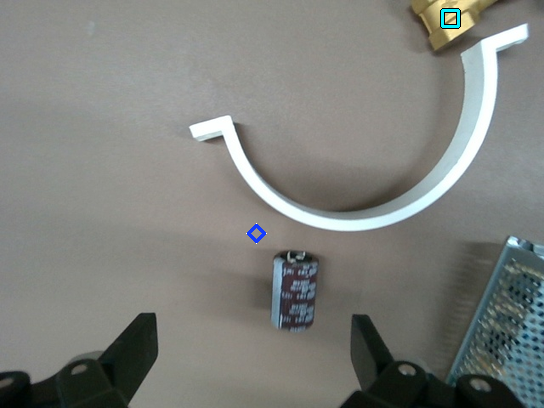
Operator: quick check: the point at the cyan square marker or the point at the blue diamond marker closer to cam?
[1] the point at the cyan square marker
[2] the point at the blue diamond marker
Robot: 1
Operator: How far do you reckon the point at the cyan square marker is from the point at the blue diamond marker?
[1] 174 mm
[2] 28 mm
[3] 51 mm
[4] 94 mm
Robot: 1
